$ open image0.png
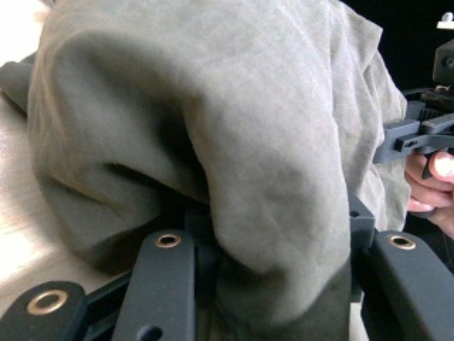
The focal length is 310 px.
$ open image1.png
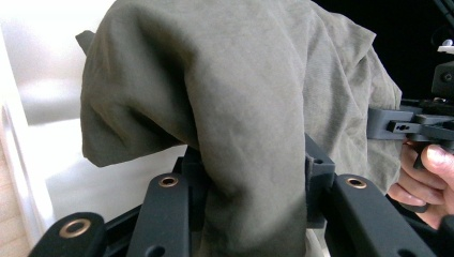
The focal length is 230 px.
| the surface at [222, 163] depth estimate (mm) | 67 |
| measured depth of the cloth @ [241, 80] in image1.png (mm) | 65 |
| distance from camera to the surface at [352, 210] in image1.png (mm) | 58 |
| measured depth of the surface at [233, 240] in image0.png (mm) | 68 |
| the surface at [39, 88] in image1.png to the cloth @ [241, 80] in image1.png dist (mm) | 173 |
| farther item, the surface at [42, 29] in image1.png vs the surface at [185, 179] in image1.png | surface at [42, 29] in image1.png |
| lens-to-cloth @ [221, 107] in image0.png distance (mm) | 61 |
